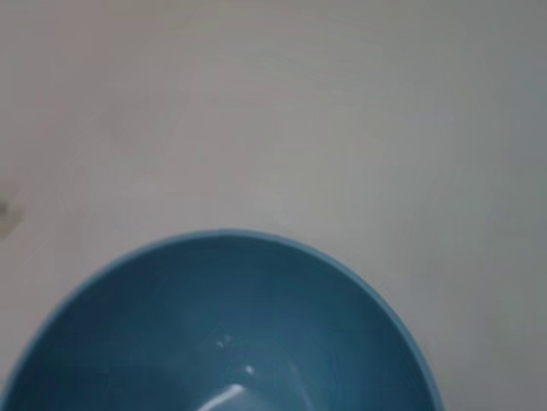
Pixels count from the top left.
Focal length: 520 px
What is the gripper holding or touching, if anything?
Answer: Can't tell; no gripper is in view
Would you say the point at <294, 13> is behind the point at <252, 152>, depth-wise, from the camera's view? Format: JSON
Answer: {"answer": true}
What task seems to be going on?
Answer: The task isn't clear, but the camera is looking down at a blue bowl on a pale surface.
distance camera the bowl at <222, 342>
(Unit: mm) Roughly is fine. Format: JSON
Answer: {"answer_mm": 251}
distance camera the point at <522, 193>
(Unit: mm) Roughly is fine. Format: JSON
Answer: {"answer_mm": 290}
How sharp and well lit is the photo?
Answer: Blurry and rather dim
Find the distance between the point at <522, 193> and the bowl at <222, 342>. (Unit: mm) Roughly is fine. Format: JSON
Answer: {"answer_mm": 182}
